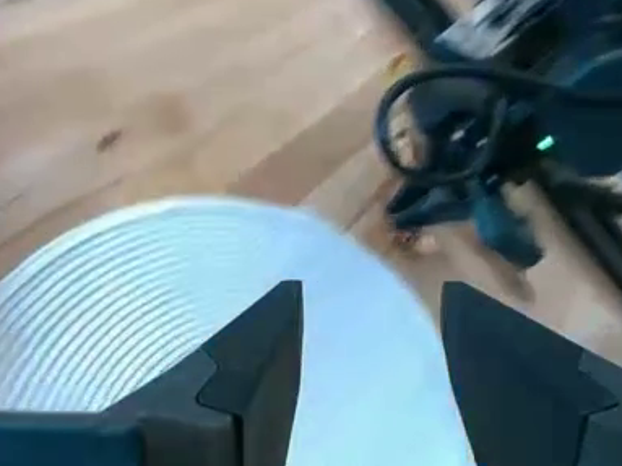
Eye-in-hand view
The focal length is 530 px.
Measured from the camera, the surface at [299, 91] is 0.46 metres away.
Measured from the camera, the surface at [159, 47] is 0.40 metres away.
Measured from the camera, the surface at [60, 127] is 0.34 metres away.
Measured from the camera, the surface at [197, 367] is 0.07 metres away.
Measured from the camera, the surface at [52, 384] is 0.28 metres away.
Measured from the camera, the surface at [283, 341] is 0.08 metres away.
